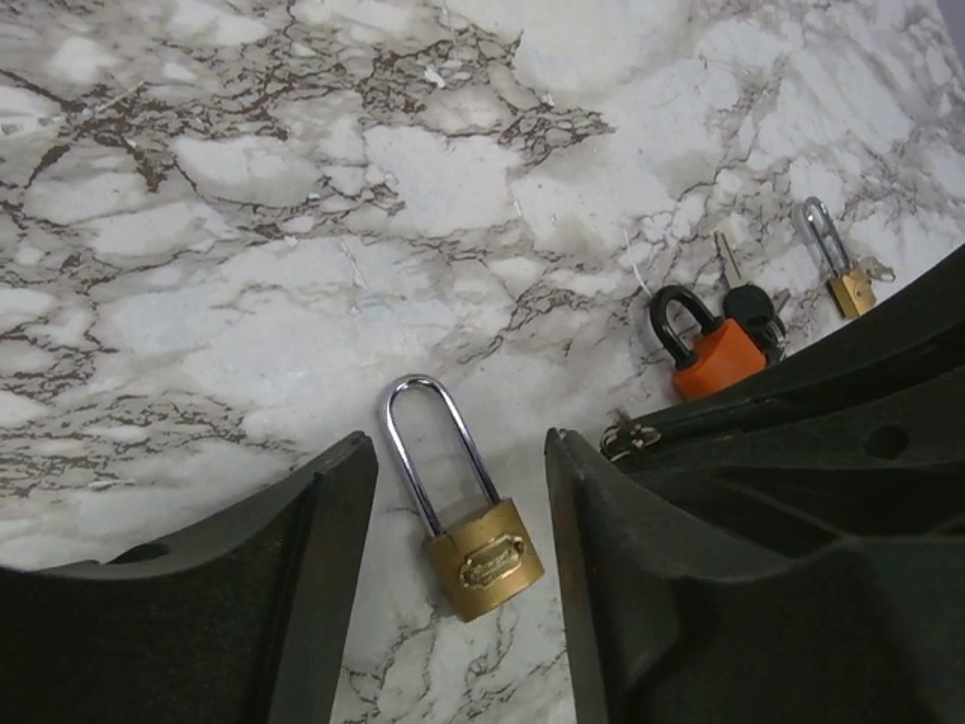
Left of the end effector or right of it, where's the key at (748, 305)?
right
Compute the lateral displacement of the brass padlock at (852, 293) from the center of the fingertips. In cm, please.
21.6 centimeters to the right
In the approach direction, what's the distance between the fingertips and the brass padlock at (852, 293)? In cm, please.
approximately 16.3 centimeters
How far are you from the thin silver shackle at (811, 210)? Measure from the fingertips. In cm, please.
approximately 30.6 centimeters
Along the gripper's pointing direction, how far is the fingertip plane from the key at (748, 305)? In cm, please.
approximately 11.8 centimeters
